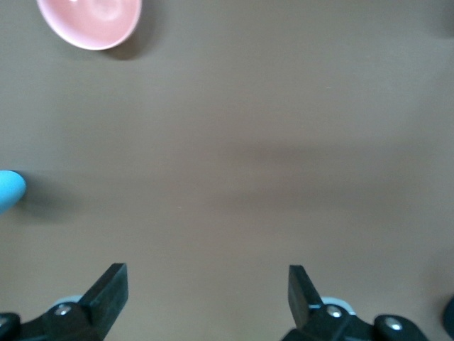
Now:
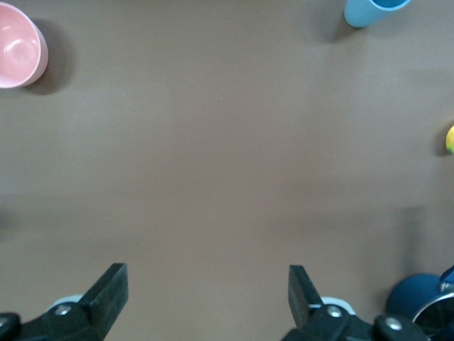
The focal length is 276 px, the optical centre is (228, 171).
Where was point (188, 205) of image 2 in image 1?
[271, 201]
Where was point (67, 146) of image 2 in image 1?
[144, 124]
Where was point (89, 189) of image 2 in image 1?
[164, 175]
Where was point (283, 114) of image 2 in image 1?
[390, 114]
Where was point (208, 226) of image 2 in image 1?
[288, 225]
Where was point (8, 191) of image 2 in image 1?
[70, 169]
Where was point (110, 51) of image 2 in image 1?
[210, 16]
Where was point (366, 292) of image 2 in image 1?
[429, 298]
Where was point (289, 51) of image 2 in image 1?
[412, 43]
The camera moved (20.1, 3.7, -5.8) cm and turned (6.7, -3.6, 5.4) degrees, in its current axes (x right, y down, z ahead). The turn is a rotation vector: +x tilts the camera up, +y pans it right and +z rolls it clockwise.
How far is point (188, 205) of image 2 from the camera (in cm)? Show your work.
Same point in image 1: (271, 201)
Lens distortion: small
With the camera's turn undone = (271, 201) rotated by (-6.7, 3.6, -5.4) degrees = (294, 230)
Disparity in x = 294 − 188 = 106 px
Pixels from centre = 294 − 228 = 66 px
Depth = (focal length × move right − pixels from centre × move ahead) ÷ disparity = (276 × 20.1 − 66 × (-5.8)) ÷ 106 = (5547.6 − (-382.8)) ÷ 106 = 5930.4 ÷ 106 = 55.9 cm
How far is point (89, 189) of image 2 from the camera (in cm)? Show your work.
Same point in image 1: (164, 175)
Lens distortion: small
With the camera's turn undone = (164, 175) rotated by (-6.7, 3.6, -5.4) degrees = (184, 212)
Disparity in x = 184 − 89 = 95 px
Pixels from centre = 184 − 228 = -44 px
Depth = (focal length × move right − pixels from centre × move ahead) ÷ disparity = (276 × 20.1 − (-44) × (-5.8)) ÷ 95 = (5547.6 − 255.2) ÷ 95 = 5292.4 ÷ 95 = 55.7 cm
